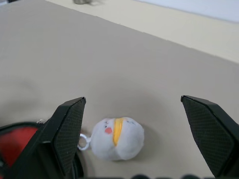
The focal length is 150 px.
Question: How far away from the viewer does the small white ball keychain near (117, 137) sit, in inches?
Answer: 6.5

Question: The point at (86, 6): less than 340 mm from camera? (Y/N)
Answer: N.

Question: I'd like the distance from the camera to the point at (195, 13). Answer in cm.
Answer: 49.0

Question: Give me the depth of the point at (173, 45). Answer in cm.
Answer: 34.6

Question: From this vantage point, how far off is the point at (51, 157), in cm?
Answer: 6.1

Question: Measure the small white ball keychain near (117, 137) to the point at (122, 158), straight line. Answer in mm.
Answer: 25

